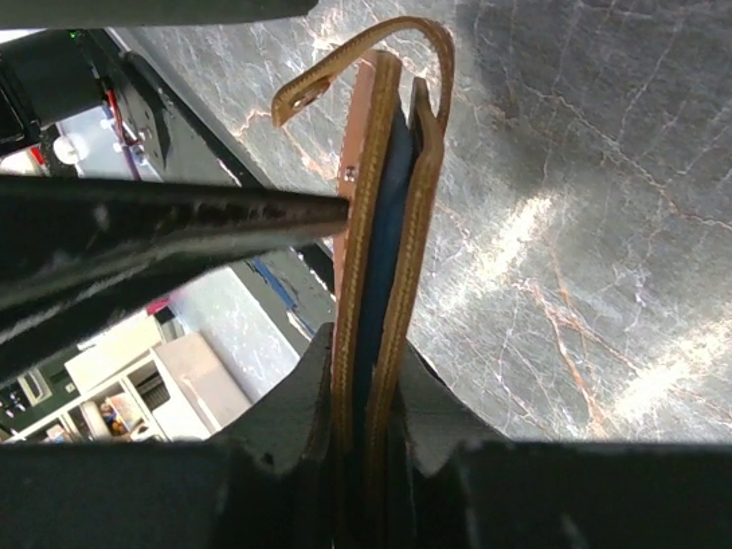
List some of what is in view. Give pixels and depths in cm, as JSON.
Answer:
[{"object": "card holder", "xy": [382, 212], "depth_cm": 7.7}]

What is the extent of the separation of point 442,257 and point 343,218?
11.8cm

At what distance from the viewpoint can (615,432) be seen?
190 mm

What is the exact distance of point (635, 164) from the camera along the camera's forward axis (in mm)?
134

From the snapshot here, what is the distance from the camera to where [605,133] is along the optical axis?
0.136m

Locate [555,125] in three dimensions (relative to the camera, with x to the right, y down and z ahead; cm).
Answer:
(4.8, -3.8, 14.6)

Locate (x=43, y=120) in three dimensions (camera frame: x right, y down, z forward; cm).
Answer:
(-23.5, -11.3, 42.0)

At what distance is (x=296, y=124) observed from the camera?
25.6cm

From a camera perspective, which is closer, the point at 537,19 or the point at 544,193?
the point at 537,19

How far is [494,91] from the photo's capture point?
6.16 inches

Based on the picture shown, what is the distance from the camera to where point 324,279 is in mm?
326

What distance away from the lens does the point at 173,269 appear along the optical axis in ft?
0.346

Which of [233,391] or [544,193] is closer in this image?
[544,193]

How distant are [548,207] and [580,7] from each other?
2.16 inches

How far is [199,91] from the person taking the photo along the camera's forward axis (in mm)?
334

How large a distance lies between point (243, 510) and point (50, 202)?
0.172 ft

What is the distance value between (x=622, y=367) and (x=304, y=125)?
0.161 m

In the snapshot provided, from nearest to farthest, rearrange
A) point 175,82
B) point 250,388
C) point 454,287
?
point 454,287
point 175,82
point 250,388
